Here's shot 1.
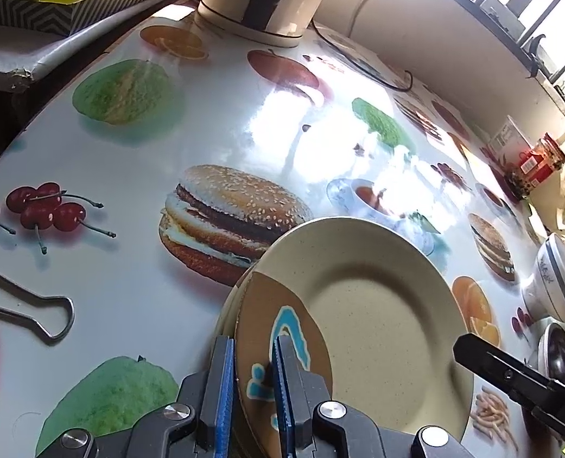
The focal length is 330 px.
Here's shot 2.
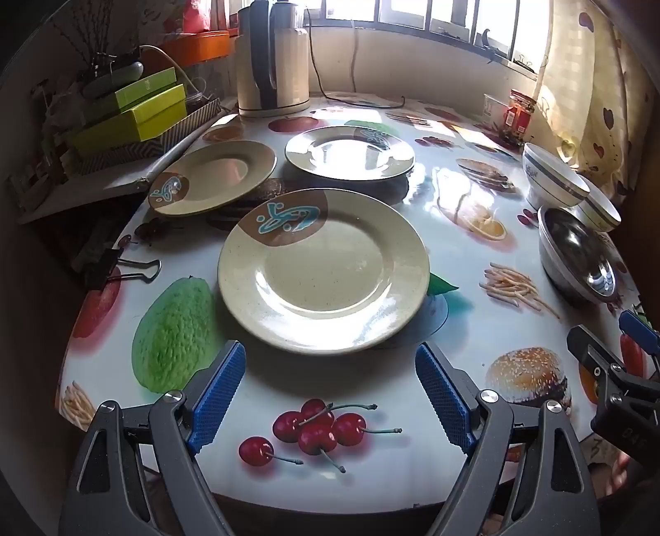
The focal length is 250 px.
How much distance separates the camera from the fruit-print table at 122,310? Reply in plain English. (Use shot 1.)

The depth is 13.6cm.

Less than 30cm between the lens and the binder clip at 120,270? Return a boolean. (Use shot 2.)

true

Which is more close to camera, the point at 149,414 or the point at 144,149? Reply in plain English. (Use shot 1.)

the point at 149,414

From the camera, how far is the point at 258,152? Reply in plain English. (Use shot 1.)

I'd say 23.4cm.

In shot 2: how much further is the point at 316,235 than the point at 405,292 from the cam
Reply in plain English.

Something like 3.8cm.

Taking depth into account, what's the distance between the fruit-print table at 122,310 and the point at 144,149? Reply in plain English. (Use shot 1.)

10.5cm

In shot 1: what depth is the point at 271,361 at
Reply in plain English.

I'd estimate 12.0cm.

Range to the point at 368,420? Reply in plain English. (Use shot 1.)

Roughly 7.0cm.

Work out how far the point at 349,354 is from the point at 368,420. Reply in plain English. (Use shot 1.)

About 7.8cm apart.

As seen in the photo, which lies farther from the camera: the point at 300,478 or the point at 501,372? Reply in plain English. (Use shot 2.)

My answer is the point at 501,372.

